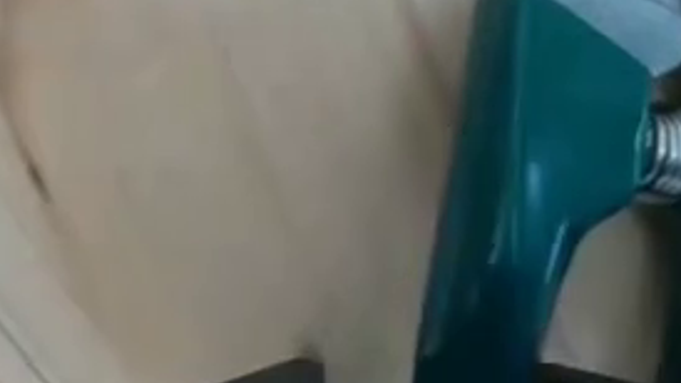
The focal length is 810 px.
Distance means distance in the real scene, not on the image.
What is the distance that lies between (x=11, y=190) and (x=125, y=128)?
1.4cm

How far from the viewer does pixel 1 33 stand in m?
0.080

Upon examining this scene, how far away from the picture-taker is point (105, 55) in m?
0.081

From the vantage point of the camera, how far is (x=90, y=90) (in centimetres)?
8.2

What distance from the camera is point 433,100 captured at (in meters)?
0.087

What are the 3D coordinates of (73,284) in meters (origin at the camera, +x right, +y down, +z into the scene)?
(-0.029, 0.010, 0.087)

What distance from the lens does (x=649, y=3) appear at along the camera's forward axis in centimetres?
8.2

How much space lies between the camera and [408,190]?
3.50 inches

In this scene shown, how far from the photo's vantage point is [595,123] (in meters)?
0.080

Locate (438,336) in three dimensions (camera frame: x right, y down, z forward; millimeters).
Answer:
(10, 15, 83)

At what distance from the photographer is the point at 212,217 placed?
0.087m

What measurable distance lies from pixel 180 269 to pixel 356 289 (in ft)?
0.065

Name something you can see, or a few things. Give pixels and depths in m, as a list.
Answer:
- pruning shears (639,130): 0.082 m

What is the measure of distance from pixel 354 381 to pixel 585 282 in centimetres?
3.1
